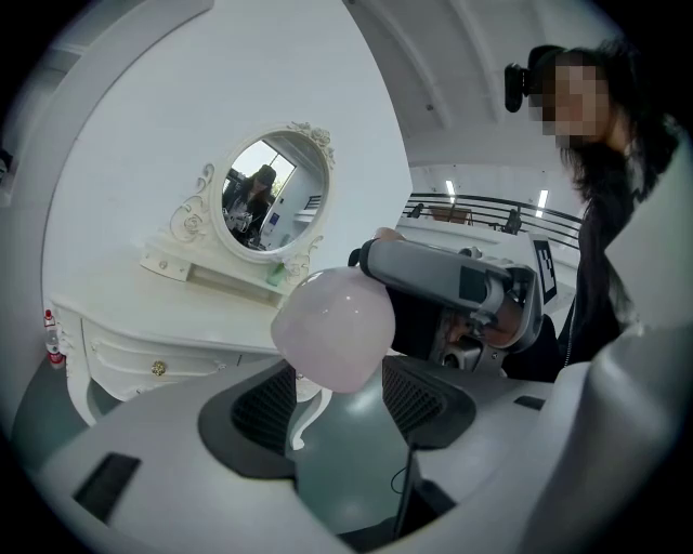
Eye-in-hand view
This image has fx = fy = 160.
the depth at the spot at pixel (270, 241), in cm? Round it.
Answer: 73 cm
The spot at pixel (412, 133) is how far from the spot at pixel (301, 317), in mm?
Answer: 5602 mm
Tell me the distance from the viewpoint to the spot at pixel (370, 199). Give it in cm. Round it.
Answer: 98 cm
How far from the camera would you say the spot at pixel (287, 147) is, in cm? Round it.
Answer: 60 cm
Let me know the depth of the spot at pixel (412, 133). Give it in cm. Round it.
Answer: 349 cm
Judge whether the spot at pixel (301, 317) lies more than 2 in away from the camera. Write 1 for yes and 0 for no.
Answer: 1
